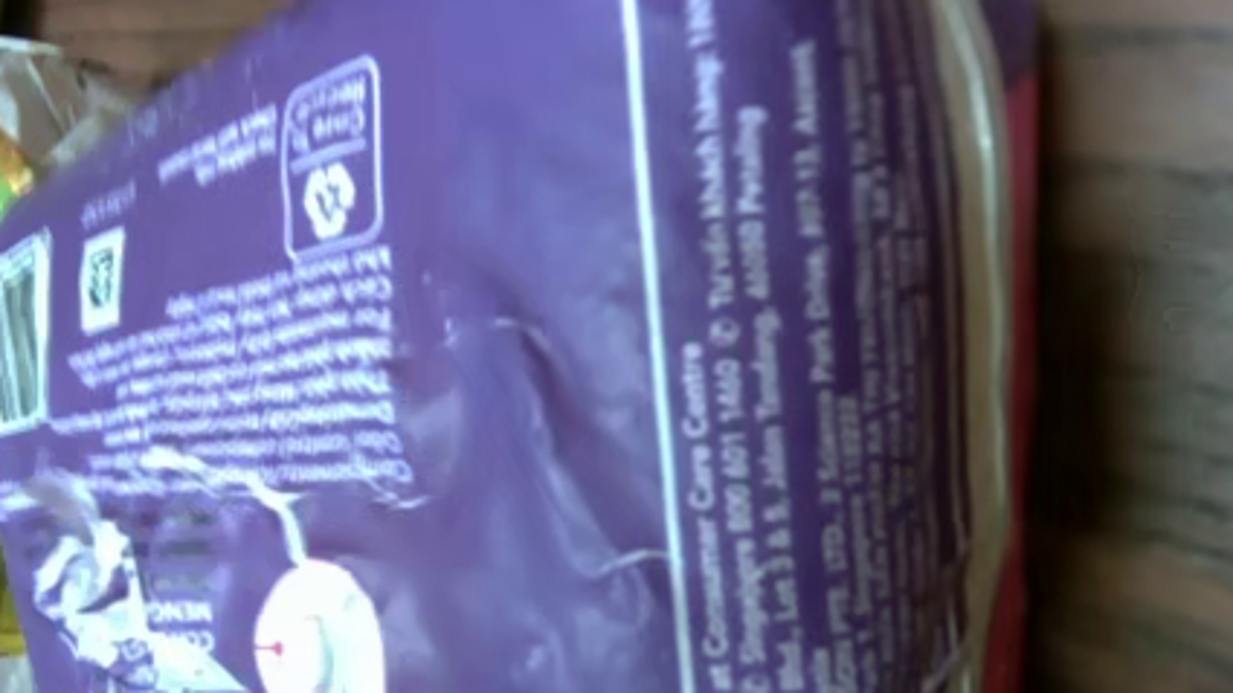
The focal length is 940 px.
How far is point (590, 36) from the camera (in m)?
0.061
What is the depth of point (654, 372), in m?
0.063
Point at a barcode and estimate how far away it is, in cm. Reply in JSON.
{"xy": [13, 282], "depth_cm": 11.8}
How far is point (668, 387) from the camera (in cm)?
6.2
